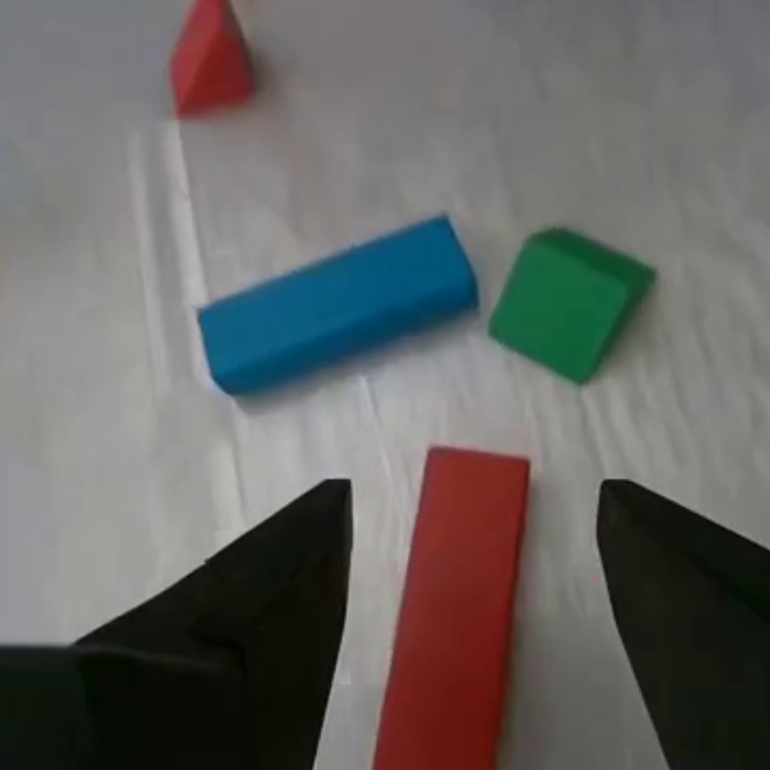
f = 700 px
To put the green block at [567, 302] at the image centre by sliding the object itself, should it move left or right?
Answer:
Left
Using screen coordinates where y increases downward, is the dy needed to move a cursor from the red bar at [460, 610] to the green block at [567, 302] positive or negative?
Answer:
Negative
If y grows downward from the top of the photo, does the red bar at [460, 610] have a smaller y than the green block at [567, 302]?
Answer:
No
